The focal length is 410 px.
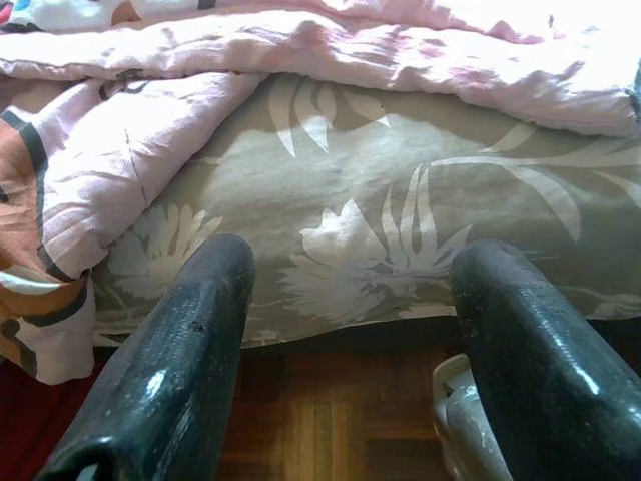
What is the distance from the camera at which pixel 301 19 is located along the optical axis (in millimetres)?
259

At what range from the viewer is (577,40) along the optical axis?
0.749 ft

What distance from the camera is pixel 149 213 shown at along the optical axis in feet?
0.965

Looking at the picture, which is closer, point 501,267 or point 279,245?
point 501,267

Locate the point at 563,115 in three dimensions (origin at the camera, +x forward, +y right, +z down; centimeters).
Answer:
(22.9, 14.1, -7.2)

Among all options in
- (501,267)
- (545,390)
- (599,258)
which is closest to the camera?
(545,390)

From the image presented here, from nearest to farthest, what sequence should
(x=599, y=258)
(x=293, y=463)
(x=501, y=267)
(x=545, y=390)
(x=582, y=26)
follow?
(x=545, y=390), (x=501, y=267), (x=582, y=26), (x=599, y=258), (x=293, y=463)

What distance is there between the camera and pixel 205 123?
0.897 ft

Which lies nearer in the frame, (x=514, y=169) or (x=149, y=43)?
(x=514, y=169)

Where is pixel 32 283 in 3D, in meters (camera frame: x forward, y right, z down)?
(0.261, -0.186, 0.028)

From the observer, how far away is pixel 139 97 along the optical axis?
27.6 cm

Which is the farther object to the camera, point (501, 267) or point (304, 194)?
point (304, 194)

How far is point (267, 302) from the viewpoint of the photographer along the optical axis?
33.8 centimetres

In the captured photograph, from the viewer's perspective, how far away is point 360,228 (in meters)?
0.273

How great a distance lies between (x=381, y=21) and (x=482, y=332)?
0.237 metres

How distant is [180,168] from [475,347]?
25.2 centimetres

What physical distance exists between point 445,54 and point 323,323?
0.249 meters

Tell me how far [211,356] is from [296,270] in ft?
0.765

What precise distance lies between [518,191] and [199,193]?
0.699 feet

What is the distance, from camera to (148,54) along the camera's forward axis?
27.9cm

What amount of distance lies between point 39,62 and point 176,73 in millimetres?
104

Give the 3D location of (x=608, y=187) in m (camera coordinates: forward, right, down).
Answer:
(0.238, 0.174, -0.031)

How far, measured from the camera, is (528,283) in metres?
0.074
